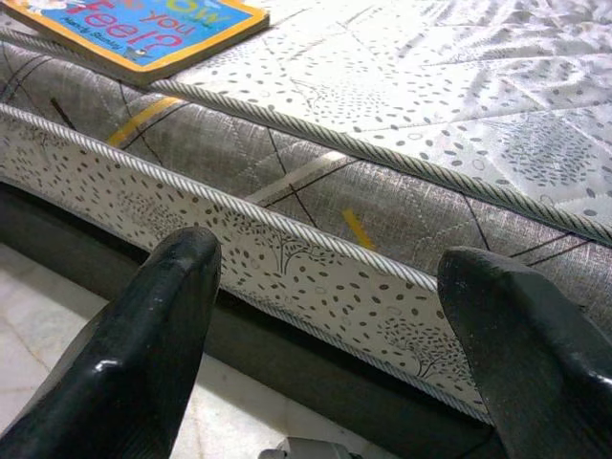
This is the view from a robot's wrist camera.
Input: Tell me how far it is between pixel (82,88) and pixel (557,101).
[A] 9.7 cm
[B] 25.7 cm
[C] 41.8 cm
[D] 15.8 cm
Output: C
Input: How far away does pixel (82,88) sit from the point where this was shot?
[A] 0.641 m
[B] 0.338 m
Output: B
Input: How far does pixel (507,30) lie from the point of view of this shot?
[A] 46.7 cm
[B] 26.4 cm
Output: A
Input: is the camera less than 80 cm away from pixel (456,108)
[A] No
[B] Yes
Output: B
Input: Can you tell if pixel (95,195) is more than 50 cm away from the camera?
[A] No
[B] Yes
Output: A
